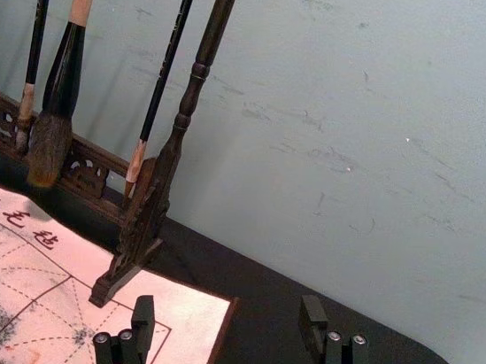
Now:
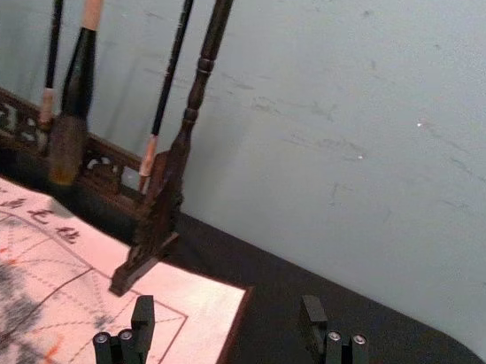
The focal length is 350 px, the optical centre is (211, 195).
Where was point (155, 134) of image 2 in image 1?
[144, 139]
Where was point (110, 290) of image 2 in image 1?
[90, 300]
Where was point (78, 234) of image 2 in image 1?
[56, 239]
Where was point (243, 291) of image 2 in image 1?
[228, 302]
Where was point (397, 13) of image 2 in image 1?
[392, 28]
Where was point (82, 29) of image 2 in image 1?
[69, 24]
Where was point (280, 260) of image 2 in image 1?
[264, 269]
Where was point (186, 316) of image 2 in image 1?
[170, 329]
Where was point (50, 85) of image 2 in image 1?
[32, 81]
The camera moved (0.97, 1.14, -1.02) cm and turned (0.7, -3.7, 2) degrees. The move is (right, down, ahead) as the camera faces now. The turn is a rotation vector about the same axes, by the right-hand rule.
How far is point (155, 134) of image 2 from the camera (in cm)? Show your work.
In image 1: (144, 139)
Lens distortion: small
Corrected for the turn = (144, 139) rotated by (-0.7, 3.7, -2) degrees = (165, 146)
Shift in y = 146 - 134 = 12 px
Pixels from centre = 146 - 195 = -49 px
Depth = (focal length * move down - pixels from centre * move ahead) / shift = (350 * 1.14 - (-49) * (-1.02)) / 12 = (399 - 49.98) / 12 = 349.02 / 12 = 29.1 cm
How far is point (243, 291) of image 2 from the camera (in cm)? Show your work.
In image 1: (228, 302)
Lens distortion: small
Corrected for the turn = (228, 302) rotated by (-0.7, 3.7, -2) degrees = (255, 306)
Shift in y = 306 - 291 = 15 px
Pixels from centre = 306 - 195 = 111 px
Depth = (focal length * move down - pixels from centre * move ahead) / shift = (350 * 1.14 - 111 * (-1.02)) / 15 = (399 - (-113.22)) / 15 = 512.22 / 15 = 34.1 cm
